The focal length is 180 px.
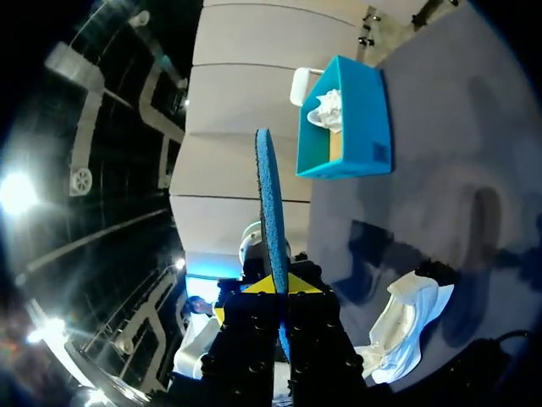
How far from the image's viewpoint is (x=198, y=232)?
177.9cm

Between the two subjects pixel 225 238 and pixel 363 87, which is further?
pixel 225 238

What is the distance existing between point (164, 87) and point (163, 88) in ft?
0.267

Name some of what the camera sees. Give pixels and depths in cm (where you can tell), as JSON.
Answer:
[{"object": "teal box", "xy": [347, 119], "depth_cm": 32.3}, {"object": "shoe", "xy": [406, 322], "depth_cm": 22.7}, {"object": "insole", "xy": [269, 204]}]

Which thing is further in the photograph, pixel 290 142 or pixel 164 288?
pixel 164 288

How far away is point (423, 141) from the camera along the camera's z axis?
255 millimetres

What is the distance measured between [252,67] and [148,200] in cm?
443.3

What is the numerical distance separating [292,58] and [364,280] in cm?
198.2

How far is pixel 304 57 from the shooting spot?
1.339m

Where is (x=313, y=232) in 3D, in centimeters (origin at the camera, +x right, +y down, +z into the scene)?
(15.3, 12.0, 87.2)

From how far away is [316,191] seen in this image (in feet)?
2.833

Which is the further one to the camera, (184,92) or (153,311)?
(184,92)

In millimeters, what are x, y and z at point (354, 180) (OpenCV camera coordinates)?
(225, -89, 526)

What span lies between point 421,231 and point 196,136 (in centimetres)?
204.0

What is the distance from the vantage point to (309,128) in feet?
2.226

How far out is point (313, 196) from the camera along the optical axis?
0.902 meters

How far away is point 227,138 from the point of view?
5.665 feet

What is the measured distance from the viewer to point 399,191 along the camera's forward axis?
0.335 meters
